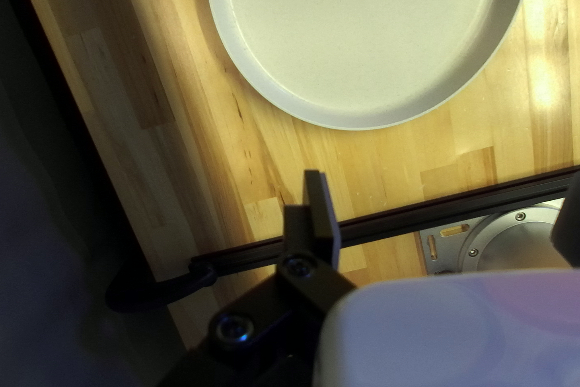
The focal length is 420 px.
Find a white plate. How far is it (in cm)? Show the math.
Position in the image: (359, 40)
Edges: (225, 46), (497, 46)
Apparent size = 497 − 225 = 272 px
True size ≈ 22.5 cm
Distance from the camera = focal length × true size / apparent size = 420 × 22.5 / 272 = 34.7 cm
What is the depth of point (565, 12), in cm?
35.2
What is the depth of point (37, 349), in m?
0.380
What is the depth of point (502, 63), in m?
0.368
